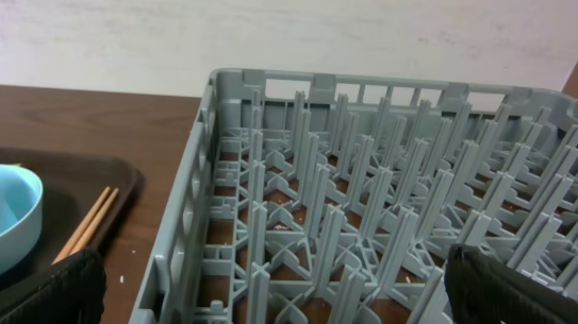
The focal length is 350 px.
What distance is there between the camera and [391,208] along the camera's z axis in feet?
1.192

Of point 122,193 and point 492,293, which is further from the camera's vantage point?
point 122,193

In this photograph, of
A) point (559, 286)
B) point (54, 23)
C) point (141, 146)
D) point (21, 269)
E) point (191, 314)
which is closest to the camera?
point (191, 314)

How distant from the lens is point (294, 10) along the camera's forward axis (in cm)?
52.7

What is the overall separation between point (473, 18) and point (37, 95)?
716 millimetres

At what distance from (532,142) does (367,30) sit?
0.931 feet

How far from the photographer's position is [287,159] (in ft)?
1.475

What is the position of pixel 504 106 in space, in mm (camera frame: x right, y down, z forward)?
(294, -76, 488)

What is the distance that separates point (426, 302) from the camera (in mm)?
234

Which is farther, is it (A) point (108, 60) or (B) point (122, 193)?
(A) point (108, 60)

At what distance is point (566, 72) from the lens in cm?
60.6

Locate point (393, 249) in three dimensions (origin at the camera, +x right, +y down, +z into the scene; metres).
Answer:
(0.079, 0.067, 0.272)

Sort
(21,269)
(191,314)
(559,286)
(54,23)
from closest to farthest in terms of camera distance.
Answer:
(191,314) → (21,269) → (559,286) → (54,23)

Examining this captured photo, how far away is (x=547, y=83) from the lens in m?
0.615

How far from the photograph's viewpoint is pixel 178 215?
0.674 feet

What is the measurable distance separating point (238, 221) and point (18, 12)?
0.511 meters

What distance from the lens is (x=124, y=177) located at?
37.9 cm

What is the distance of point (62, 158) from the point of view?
0.392 m

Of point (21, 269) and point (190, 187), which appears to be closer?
point (190, 187)

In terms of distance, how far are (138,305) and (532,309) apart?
0.480 feet

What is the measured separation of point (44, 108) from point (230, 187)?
0.357 metres

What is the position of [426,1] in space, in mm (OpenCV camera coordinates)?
(210, -247, 532)

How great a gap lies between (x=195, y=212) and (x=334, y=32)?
0.407m
